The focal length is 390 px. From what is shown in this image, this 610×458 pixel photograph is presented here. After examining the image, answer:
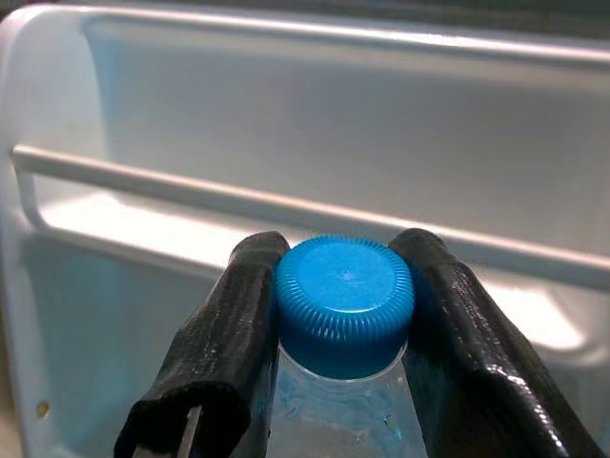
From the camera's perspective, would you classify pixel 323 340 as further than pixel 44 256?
No

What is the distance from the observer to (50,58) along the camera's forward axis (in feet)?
0.801

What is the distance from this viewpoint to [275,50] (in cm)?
22.8

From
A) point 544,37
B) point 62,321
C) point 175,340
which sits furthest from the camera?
point 62,321

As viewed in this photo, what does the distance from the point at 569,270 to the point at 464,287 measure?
12.8 centimetres

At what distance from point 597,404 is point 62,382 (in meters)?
0.350

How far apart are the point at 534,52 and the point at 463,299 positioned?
177mm

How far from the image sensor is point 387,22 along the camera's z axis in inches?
8.45

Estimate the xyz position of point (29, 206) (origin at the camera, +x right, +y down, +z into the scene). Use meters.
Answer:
(-0.173, -0.010, 0.243)

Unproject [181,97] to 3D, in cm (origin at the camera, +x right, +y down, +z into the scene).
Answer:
(-8.1, -8.3, 25.6)

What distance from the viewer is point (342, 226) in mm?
191

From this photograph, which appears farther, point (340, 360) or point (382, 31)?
point (382, 31)

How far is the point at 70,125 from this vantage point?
0.261 m

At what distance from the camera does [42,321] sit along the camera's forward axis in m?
0.276

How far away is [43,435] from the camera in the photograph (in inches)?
11.93

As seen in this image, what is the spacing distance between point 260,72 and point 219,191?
0.262ft

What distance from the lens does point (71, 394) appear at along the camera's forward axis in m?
0.313
